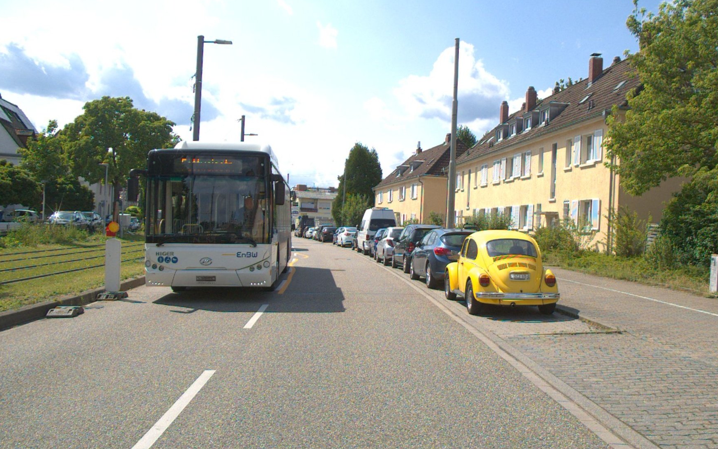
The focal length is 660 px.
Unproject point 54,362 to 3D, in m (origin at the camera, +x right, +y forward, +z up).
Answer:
(-3.50, 7.72, -1.51)

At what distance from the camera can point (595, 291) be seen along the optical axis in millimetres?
15743

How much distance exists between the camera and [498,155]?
4291cm

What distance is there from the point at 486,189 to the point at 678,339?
36.6 metres

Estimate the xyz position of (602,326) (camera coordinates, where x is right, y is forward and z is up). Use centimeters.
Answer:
(385, 1036, -153)

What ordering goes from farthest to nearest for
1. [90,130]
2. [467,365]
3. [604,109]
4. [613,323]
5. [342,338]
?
[90,130] > [604,109] > [613,323] > [342,338] > [467,365]

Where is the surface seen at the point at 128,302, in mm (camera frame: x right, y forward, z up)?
(-4650, 13556, -1511)

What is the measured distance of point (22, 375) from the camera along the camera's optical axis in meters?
6.95

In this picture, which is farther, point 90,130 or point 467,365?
point 90,130

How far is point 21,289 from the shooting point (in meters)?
14.4

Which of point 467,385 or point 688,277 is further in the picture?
point 688,277

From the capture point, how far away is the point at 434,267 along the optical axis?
54.1ft

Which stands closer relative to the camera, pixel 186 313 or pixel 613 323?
pixel 613 323

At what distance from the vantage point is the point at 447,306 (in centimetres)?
1316

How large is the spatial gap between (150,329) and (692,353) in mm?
7477

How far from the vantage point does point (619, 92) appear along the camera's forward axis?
3008 cm

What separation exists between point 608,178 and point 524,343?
2109cm

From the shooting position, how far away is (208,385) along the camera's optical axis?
259 inches

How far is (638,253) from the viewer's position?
919 inches

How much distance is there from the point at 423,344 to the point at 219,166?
682cm

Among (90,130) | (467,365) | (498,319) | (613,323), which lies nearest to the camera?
(467,365)

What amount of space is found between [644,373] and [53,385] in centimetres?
602

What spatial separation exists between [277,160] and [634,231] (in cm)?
1292
